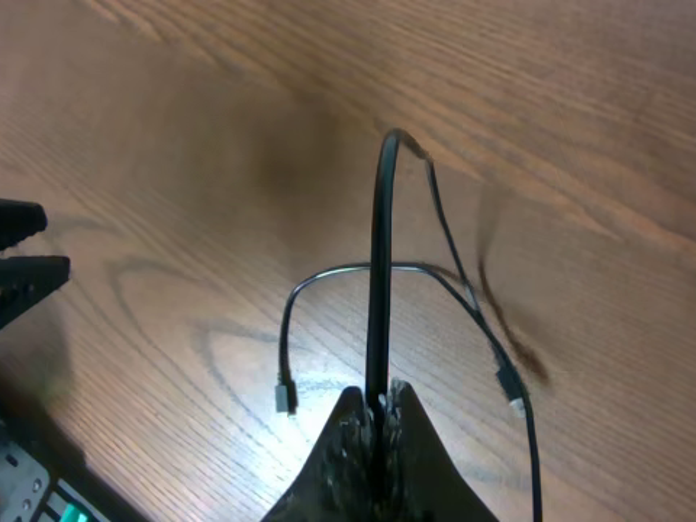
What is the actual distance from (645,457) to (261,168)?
0.363 metres

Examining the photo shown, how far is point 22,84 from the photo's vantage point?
511 mm

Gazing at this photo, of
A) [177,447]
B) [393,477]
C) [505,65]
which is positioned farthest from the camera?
[177,447]

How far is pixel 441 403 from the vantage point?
0.348 metres

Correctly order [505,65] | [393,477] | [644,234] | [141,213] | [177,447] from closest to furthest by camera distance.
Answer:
[393,477]
[644,234]
[505,65]
[177,447]
[141,213]

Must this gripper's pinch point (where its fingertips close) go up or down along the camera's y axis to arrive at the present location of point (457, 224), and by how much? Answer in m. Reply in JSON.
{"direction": "up", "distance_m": 0.063}

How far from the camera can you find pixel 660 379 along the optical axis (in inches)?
12.10

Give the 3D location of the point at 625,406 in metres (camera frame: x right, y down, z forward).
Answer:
(0.189, 0.099, 0.312)

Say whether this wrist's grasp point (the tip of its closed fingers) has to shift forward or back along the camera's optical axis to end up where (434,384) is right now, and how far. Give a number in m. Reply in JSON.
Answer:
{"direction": "forward", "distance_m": 0.256}

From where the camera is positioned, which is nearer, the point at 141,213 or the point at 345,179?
the point at 345,179

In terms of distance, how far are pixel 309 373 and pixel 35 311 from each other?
0.966 ft

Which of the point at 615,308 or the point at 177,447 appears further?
the point at 177,447

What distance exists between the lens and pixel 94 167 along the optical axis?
18.47 inches

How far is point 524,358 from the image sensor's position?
33.4 cm

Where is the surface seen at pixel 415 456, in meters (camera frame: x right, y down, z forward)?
(0.009, 0.027, 0.065)

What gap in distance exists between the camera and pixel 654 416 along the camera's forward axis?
30.6cm

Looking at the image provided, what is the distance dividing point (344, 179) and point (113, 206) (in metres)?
0.232

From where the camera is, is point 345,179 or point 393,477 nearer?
point 393,477

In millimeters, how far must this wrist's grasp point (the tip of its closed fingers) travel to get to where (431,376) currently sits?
269

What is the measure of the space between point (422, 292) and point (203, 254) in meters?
0.197

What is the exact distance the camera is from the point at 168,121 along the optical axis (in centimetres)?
44.9

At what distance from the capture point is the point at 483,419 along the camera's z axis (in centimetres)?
33.8

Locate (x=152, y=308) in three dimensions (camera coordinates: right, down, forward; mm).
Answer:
(-176, 43, 432)

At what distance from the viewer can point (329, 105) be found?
0.402 metres

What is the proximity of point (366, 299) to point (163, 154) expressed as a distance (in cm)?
24.0

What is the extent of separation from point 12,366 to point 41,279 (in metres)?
0.339

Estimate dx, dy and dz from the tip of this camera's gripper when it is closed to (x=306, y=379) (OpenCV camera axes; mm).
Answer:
(-36, 61, 286)
